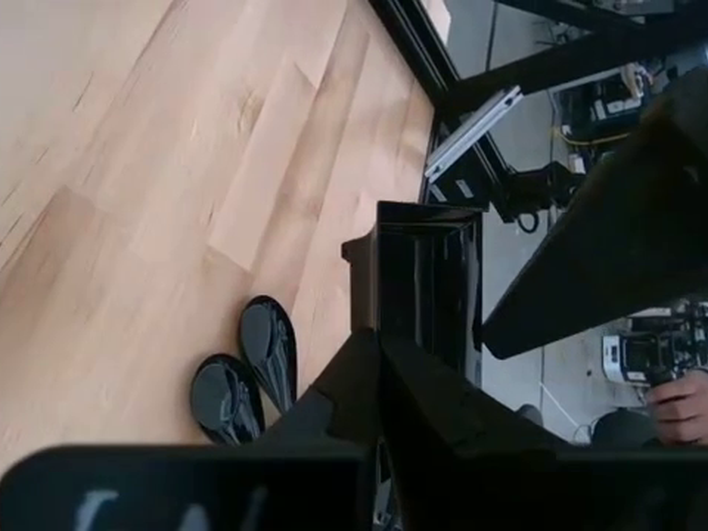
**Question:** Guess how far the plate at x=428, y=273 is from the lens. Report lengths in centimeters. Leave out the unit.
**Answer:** 13.2

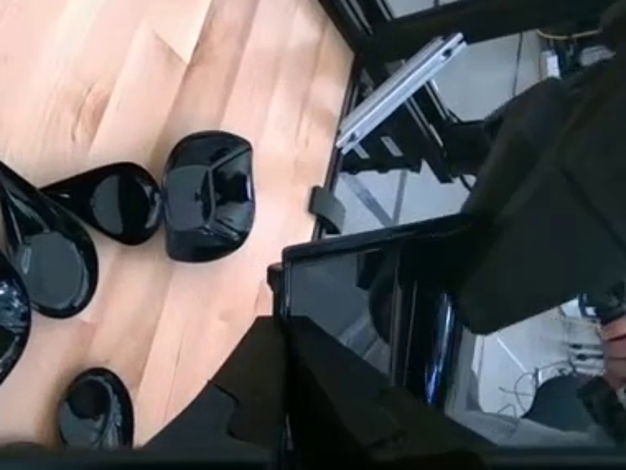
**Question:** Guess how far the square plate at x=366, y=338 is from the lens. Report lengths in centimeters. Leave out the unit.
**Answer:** 12.9

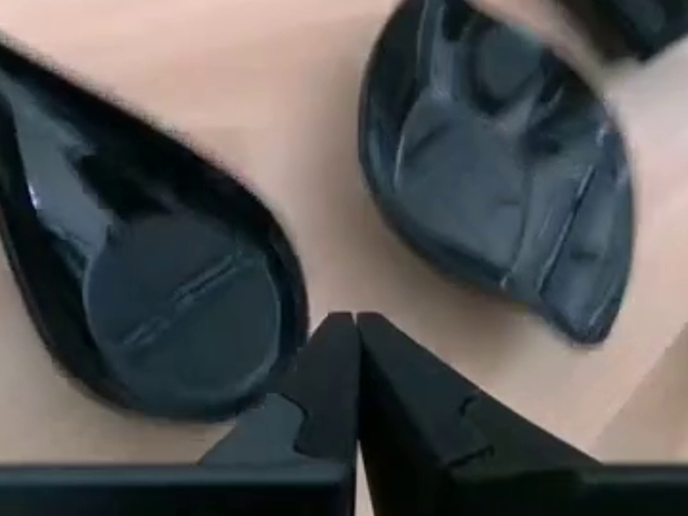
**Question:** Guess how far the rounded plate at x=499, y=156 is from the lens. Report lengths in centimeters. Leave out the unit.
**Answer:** 17.0

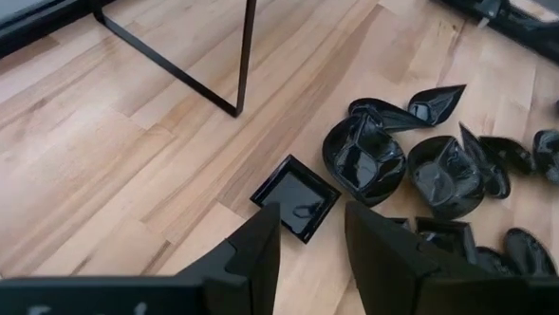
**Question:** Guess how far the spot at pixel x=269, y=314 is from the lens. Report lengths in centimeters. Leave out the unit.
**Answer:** 8.2

